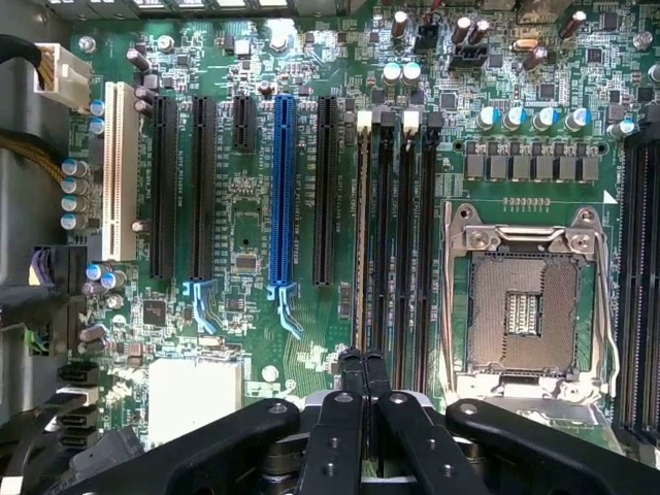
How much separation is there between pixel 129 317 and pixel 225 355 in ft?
0.178

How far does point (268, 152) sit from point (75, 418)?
167mm

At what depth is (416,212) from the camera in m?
0.195

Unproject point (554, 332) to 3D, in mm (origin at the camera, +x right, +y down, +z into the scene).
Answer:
(106, 38, 190)

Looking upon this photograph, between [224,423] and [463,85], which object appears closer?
[224,423]

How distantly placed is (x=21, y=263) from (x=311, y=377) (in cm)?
14.9

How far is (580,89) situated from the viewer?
0.189 m

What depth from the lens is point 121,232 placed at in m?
0.193

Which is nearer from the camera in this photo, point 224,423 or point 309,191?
point 224,423

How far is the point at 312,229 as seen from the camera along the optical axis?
200 mm

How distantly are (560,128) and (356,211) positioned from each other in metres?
0.104

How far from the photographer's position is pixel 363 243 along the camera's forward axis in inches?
7.66

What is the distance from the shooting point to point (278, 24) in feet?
0.655

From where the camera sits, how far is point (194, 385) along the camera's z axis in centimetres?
19.7

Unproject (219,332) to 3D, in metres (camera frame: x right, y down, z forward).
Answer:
(-0.056, 0.041, 0.205)

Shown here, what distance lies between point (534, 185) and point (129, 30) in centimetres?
21.6

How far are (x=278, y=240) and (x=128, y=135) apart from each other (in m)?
0.090

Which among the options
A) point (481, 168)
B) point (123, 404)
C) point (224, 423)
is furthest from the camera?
point (123, 404)

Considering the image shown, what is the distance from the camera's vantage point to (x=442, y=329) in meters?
0.194

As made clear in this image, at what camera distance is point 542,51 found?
179 millimetres

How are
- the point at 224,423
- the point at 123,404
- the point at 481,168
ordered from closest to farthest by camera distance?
the point at 224,423
the point at 481,168
the point at 123,404

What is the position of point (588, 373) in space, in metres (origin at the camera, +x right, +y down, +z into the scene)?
(0.122, 0.057, 0.189)
